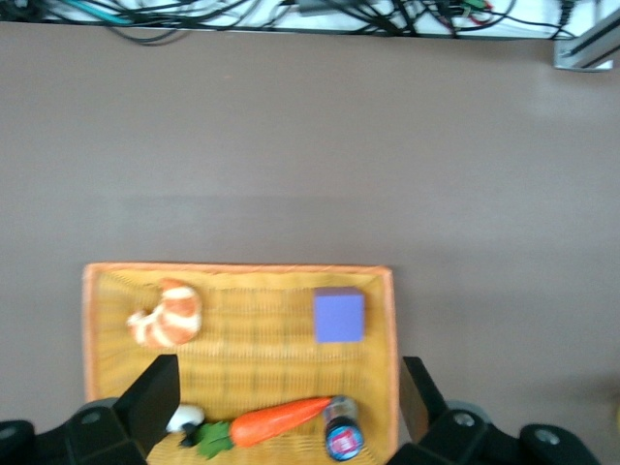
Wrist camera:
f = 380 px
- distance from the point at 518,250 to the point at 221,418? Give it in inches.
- Estimated: 19.7 inches.
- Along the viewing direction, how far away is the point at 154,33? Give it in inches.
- Depth: 21.4 inches.
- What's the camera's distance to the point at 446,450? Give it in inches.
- I'd estimate 3.5 inches.
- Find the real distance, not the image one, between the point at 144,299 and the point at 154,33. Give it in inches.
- I'd say 15.3 inches.
